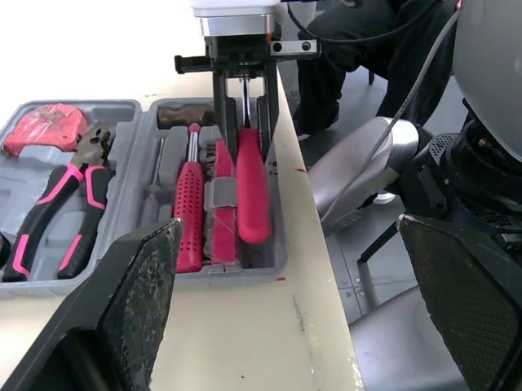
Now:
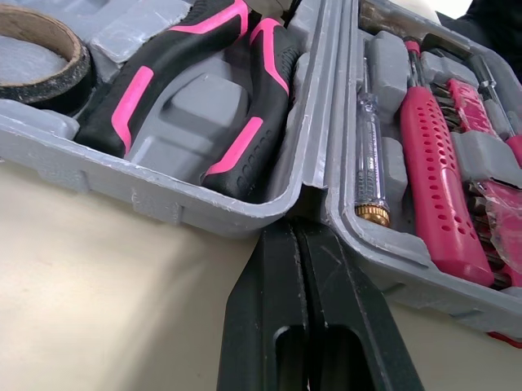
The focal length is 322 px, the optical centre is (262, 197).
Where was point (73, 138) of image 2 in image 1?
[2, 279]
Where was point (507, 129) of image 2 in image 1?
hidden
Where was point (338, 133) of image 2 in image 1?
[116, 227]
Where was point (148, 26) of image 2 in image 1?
[25, 207]
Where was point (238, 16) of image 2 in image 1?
[72, 176]
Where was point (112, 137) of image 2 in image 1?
[16, 273]
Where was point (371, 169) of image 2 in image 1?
hidden
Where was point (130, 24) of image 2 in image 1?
[17, 211]
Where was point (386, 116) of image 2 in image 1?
[168, 190]
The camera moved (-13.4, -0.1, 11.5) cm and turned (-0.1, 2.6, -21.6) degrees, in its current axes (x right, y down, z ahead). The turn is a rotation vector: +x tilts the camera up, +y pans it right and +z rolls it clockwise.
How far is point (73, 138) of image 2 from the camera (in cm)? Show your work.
Match in image 1: (2, 279)
Lens distortion: small
Corrected for the turn = (2, 279) rotated by (0.1, -2.6, 21.6) degrees = (-35, 173)
Parallax in x = -35 - 73 = -108 px
Pixels from centre = -35 - 262 = -297 px
Depth = (focal length * move right - pixels from centre * move ahead) / parallax = (322 * (-13.4) - (-297) * 11.5) / (-108) = (-4314.8 - (-3415.5)) / (-108) = -899.3 / (-108) = 8.3 cm
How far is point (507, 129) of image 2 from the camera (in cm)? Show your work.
Match in image 1: hidden, so can't triangulate
Estimated depth: about 16.1 cm
